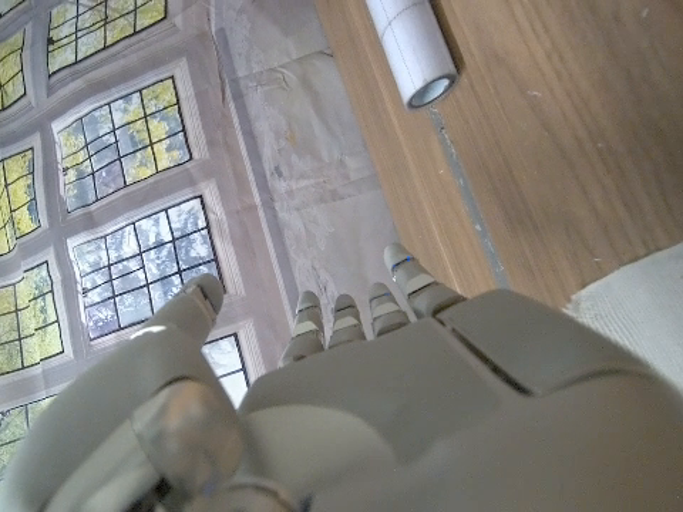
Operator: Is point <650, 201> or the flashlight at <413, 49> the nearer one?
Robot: point <650, 201>
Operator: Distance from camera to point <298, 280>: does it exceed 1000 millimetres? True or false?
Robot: false
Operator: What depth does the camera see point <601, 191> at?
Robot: 161 millimetres
